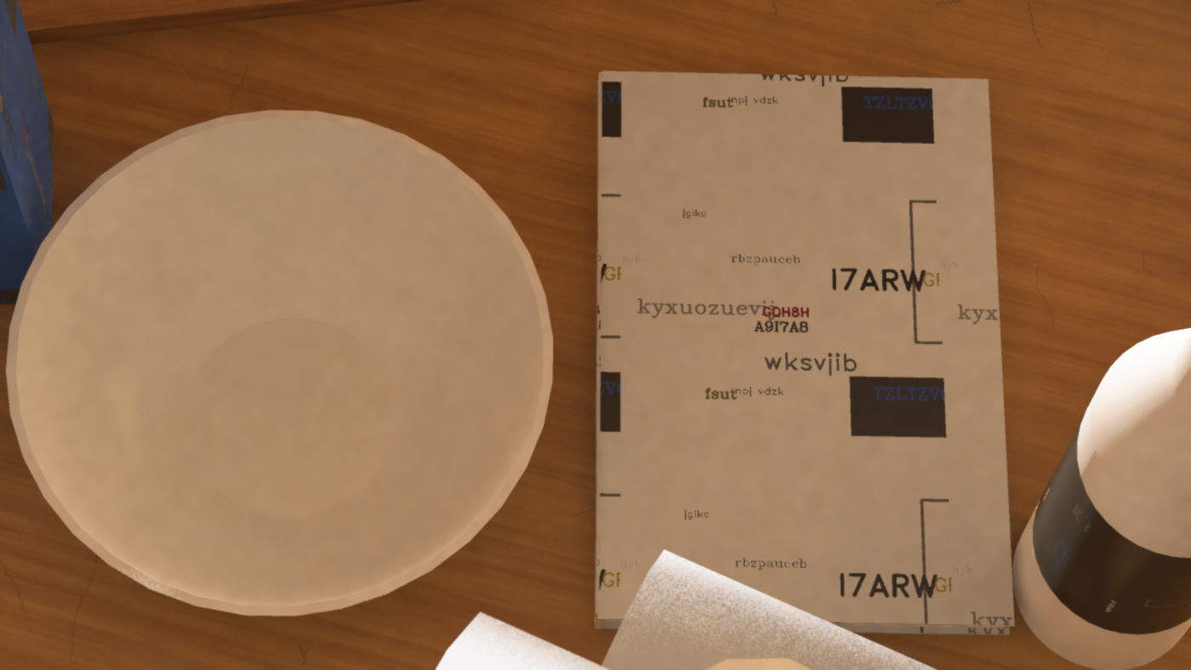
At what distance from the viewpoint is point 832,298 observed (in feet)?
3.283

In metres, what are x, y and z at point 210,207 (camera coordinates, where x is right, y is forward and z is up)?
(-0.124, 0.986, 0.041)

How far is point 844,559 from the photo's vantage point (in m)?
0.967

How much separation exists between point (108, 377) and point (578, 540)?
0.521 feet

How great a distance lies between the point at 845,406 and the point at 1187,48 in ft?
0.610

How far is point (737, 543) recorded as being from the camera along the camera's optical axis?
0.968m

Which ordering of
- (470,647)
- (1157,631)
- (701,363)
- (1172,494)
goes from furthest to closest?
(701,363) → (1157,631) → (1172,494) → (470,647)

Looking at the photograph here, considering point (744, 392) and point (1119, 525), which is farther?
point (744, 392)

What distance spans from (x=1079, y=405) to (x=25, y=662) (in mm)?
350

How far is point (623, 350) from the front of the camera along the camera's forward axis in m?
0.991

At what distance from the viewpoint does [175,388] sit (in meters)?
0.987

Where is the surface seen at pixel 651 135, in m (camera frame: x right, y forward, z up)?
(0.019, 1.021, 0.067)

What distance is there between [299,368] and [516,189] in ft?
0.318

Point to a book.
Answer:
[802,345]

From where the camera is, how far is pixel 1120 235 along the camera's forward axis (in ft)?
3.363

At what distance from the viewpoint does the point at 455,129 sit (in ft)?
3.383

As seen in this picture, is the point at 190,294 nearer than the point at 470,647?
No

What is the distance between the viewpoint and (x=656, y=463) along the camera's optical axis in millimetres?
977
